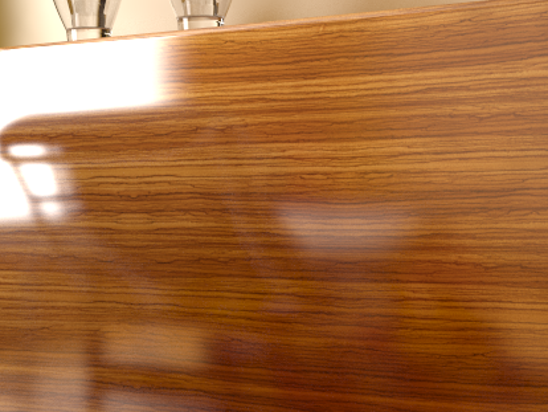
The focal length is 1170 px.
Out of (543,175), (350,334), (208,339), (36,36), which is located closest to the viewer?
(543,175)

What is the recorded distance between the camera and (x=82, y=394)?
7.08 ft

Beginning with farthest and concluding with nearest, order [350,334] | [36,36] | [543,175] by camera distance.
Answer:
[36,36], [350,334], [543,175]

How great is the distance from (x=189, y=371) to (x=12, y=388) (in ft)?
1.32

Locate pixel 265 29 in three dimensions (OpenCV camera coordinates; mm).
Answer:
(-14, -295, 1946)

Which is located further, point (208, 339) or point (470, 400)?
point (208, 339)

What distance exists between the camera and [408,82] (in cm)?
183

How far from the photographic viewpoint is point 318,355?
1922mm

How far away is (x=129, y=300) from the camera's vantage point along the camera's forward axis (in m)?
2.10

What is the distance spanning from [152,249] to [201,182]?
0.16m

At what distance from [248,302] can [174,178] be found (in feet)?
0.83

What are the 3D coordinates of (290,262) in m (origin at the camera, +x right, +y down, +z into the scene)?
(0.03, 0.09, 1.94)

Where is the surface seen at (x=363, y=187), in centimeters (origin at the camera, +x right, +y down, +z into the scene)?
(14, -3, 187)

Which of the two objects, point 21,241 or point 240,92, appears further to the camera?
point 21,241

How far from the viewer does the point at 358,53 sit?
187cm

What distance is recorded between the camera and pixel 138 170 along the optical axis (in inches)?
81.9

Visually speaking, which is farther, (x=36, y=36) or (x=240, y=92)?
(x=36, y=36)

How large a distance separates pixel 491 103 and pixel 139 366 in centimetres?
79

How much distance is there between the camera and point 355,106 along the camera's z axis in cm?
187

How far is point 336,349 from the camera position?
191 centimetres

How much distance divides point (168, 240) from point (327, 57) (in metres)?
0.44

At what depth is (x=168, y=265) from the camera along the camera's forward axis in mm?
2057

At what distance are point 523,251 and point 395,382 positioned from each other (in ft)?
0.97
